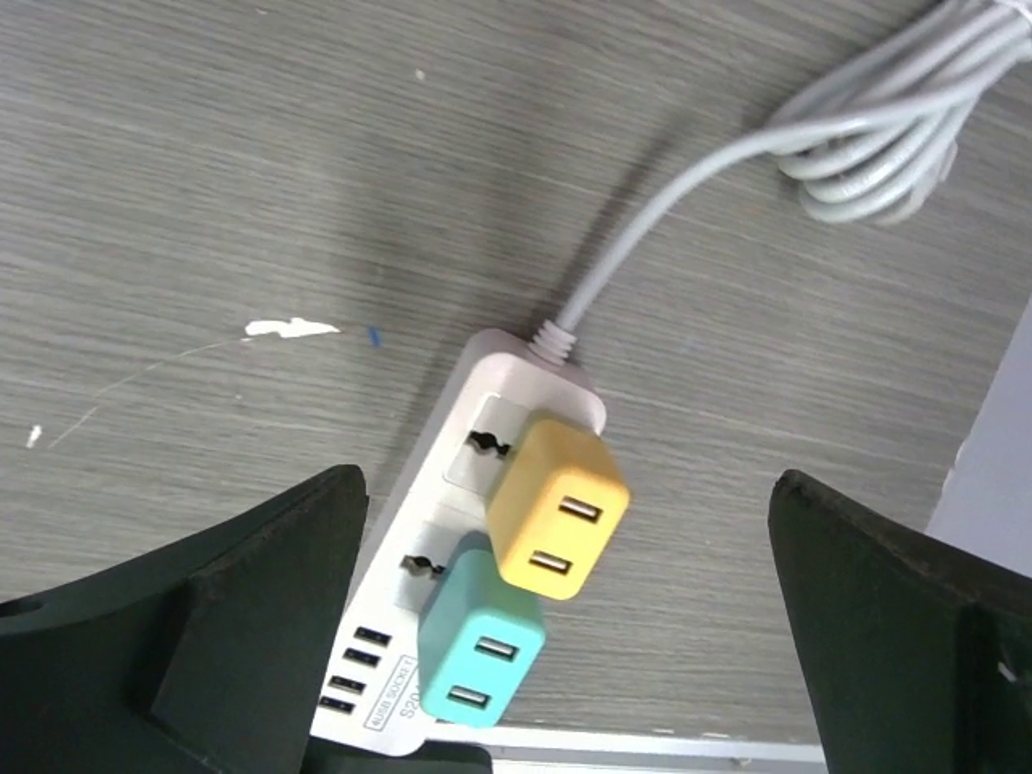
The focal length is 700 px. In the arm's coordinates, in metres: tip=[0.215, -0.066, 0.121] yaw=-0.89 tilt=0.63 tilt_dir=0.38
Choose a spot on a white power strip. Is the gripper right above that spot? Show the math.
White power strip: at (508, 382)
Going straight down, the gripper lands at: (512, 386)
Gap right in the picture ≈ -0.001 m
Gap up in the picture ≈ 0.001 m
Picture right, in the arm's axes = (cos(yaw), sin(yaw)) = (cos(-0.89), sin(-0.89)) = (0.629, -0.777)
Picture up, in the arm's axes = (-sin(yaw), cos(yaw)) = (0.777, 0.629)
Move = gap right × picture right + gap up × picture up = -0.001 × (0.629, -0.777) + 0.001 × (0.777, 0.629) = (0.000, 0.001) m
New position = tip + move = (0.215, -0.066) + (0.000, 0.001) = (0.215, -0.065) m
Distance to move = √(0.000² + 0.001²) = 0.001 m
Lined up (within 0.02 m)? 0.001 < 0.02, so yes
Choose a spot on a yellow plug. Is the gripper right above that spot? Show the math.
Yellow plug: at (560, 513)
Going straight down, the gripper lands at: (512, 386)
Gap right in the picture ≈ 0.007 m
Gap up in the picture ≈ -0.025 m
Picture right, in the arm's axes = (cos(yaw), sin(yaw)) = (cos(-0.89), sin(-0.89)) = (0.629, -0.777)
Picture up, in the arm's axes = (-sin(yaw), cos(yaw)) = (0.777, 0.629)
Move = gap right × picture right + gap up × picture up = 0.007 × (0.629, -0.777) + (-0.025) × (0.777, 0.629) = (-0.015, -0.021) m
New position = tip + move = (0.215, -0.066) + (-0.015, -0.021) = (0.200, -0.087) m
Distance to move = √((-0.015)² + (-0.021)²) = 0.026 m
Lined up (within 0.02 m)? 0.026 ≥ 0.02, so no
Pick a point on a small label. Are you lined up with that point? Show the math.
Small label: at (384, 710)
Going straight down, the gripper lands at: (512, 386)
Gap right in the picture ≈ -0.049 m
Gap up in the picture ≈ -0.120 m
Picture right, in the arm's axes = (cos(yaw), sin(yaw)) = (cos(-0.89), sin(-0.89)) = (0.629, -0.777)
Picture up, in the arm's axes = (-sin(yaw), cos(yaw)) = (0.777, 0.629)
Move = gap right × picture right + gap up × picture up = -0.049 × (0.629, -0.777) + (-0.120) × (0.777, 0.629) = (-0.124, -0.037) m
New position = tip + move = (0.215, -0.066) + (-0.124, -0.037) = (0.091, -0.103) m
Distance to move = √((-0.124)² + (-0.037)²) = 0.129 m
Lined up (within 0.02 m)? 0.129 ≥ 0.02, so no
